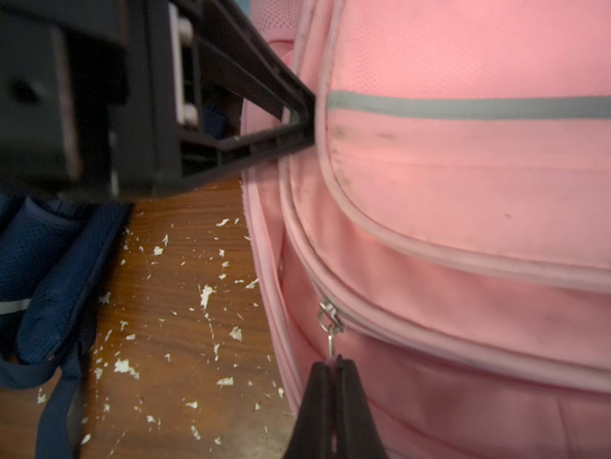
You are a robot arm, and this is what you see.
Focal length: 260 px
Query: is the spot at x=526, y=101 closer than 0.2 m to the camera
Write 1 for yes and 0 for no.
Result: 1
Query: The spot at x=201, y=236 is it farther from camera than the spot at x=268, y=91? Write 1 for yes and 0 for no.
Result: 1
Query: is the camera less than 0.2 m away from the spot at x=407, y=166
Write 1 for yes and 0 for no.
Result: 1
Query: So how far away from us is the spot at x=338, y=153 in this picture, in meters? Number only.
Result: 0.119
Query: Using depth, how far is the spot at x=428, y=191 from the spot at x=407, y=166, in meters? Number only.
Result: 0.013
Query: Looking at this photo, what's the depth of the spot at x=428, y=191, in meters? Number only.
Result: 0.100
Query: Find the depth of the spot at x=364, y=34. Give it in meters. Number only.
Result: 0.115
